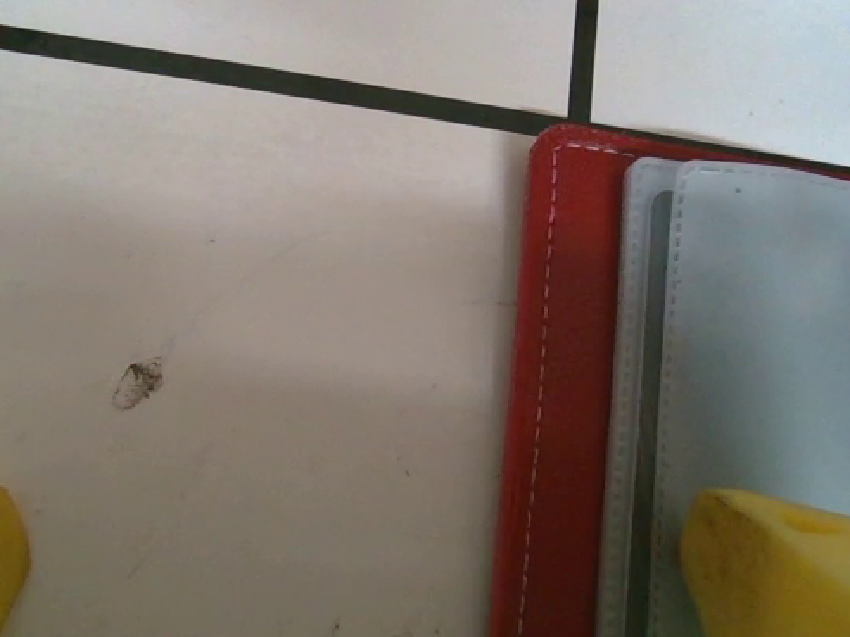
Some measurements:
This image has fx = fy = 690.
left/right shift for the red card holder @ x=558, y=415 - Right by 3.1 cm.
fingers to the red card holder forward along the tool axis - 1.2 cm.
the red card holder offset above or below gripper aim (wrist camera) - Up by 0.9 cm.
